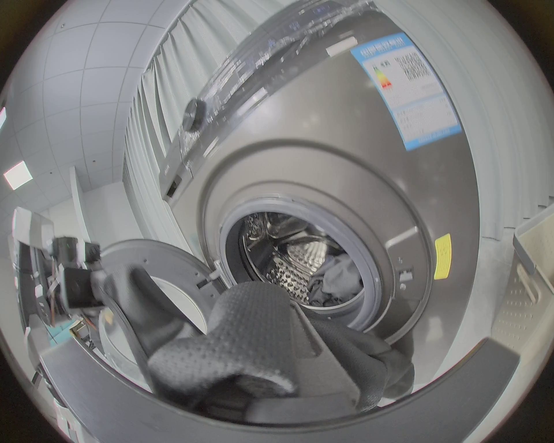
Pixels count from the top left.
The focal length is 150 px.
<question>Compare the depth of the spot at pixel x=198, y=144 and the spot at pixel x=210, y=303; which is closer to the camera?</question>
<answer>spot at pixel x=198, y=144</answer>
<question>Along the viewing direction, how far away is the spot at pixel x=295, y=168? [mm] Digits only.</question>
<answer>175</answer>
<question>Tell me how much more distant the spot at pixel x=244, y=241 is than the spot at pixel x=375, y=100. [mm] Digits only.</question>
<answer>286</answer>
